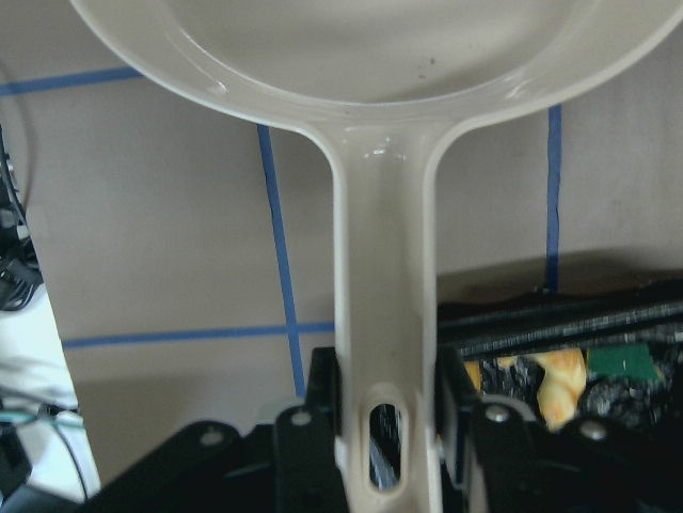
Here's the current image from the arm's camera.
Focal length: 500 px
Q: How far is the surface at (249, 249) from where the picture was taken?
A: Roughly 47.1 cm.
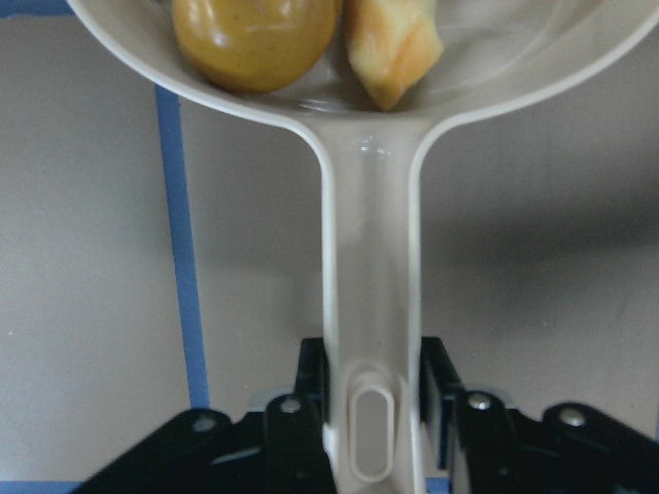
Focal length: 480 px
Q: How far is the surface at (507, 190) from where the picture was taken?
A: Roughly 21.5 cm.
